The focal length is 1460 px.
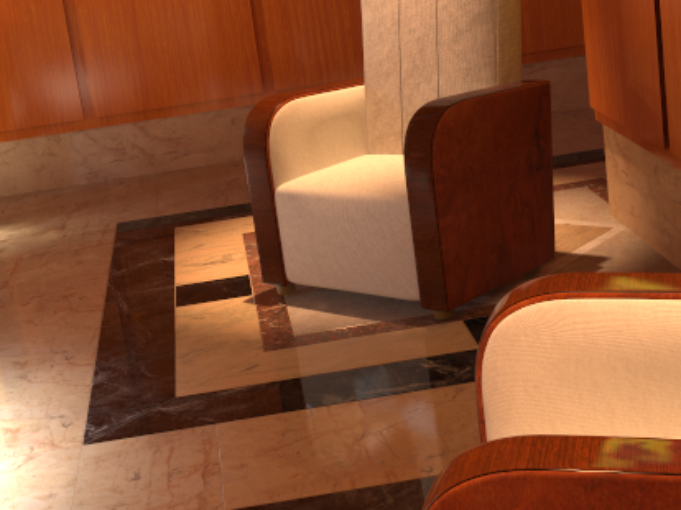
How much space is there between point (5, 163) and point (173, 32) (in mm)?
954

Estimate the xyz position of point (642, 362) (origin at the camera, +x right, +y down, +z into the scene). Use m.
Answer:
(0.46, 0.16, 2.22)

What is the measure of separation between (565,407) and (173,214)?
142 inches

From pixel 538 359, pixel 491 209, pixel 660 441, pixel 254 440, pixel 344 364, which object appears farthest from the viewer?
pixel 491 209

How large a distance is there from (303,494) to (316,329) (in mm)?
1085

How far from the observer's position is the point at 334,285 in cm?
427

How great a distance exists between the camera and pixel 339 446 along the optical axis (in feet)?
10.8

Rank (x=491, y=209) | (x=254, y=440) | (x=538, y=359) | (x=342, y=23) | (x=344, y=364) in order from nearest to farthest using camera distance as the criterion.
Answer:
(x=538, y=359) → (x=254, y=440) → (x=344, y=364) → (x=491, y=209) → (x=342, y=23)

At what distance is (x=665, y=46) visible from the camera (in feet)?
12.9

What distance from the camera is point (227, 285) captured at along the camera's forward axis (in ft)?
15.3

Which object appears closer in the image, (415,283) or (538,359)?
(538,359)

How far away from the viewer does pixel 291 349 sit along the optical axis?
399cm

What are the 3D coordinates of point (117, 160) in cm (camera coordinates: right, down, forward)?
(-100, -42, 653)

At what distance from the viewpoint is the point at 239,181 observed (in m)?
6.15

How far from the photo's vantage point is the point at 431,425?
335 centimetres

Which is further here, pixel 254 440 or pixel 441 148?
pixel 441 148

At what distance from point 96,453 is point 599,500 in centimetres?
201

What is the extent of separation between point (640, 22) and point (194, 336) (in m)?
1.55

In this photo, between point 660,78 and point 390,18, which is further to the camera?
point 390,18

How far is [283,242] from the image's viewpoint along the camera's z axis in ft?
14.3

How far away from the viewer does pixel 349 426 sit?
3.40 m

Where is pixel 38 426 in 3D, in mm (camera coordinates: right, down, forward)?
(-763, 434, 3667)

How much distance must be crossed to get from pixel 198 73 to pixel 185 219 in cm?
105
